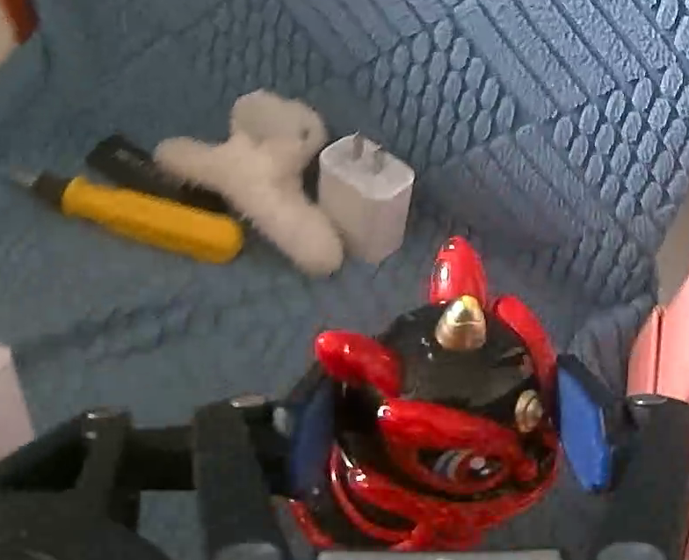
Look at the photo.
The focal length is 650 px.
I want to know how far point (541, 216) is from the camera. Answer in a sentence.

The picture puts point (541, 216) at a depth of 243 millimetres.

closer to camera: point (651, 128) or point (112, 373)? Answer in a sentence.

Depth-wise, of point (651, 128) and point (112, 373), the nearer is point (651, 128).

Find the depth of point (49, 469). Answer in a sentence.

The camera sees point (49, 469) at a depth of 80 millimetres.

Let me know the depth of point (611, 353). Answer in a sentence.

The picture puts point (611, 353) at a depth of 264 millimetres.

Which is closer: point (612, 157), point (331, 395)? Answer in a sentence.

In the depth comparison of point (612, 157) and point (331, 395), the closer one is point (331, 395).

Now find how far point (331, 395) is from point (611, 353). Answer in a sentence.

Taking depth into account, point (611, 353) and point (331, 395) are 190 millimetres apart.

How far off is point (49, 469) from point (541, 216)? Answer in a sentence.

distance from point (541, 216) to point (49, 469) is roughly 207 millimetres

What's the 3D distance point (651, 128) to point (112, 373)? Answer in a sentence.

From point (651, 128) to point (112, 373) it is 247 millimetres.

